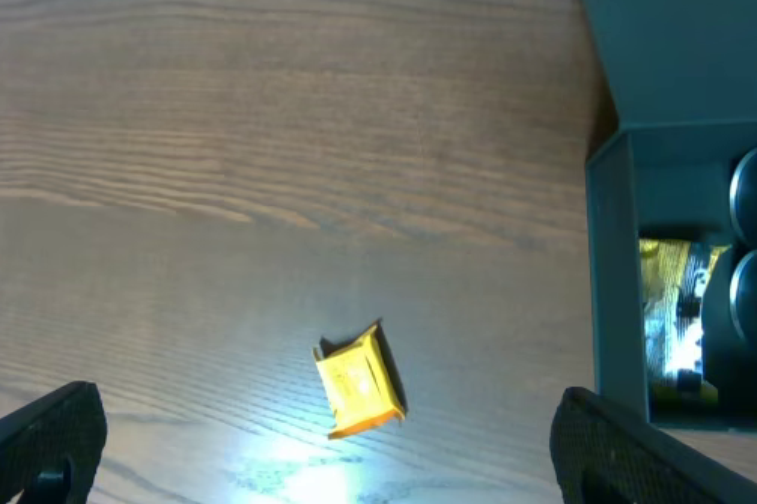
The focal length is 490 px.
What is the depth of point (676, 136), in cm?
31.1
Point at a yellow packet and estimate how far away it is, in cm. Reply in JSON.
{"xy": [358, 387], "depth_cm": 37.3}
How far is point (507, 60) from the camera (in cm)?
40.5
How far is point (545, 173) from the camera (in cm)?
38.7
